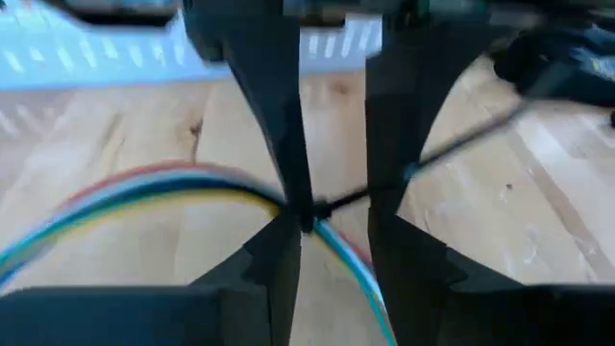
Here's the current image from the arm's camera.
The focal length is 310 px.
Of the spot at 135,120 and the spot at 588,159, which is a longer way from the camera?
Answer: The spot at 588,159
From where the camera is, is the spot at 564,164 the more distant one compared to the spot at 610,280?
Answer: Yep
Is the spot at 27,257 in excess of 20 centimetres from the lens?
Answer: Nope
Does the spot at 314,94 fall at a range of less than 12 centimetres from the camera?
Answer: Nope
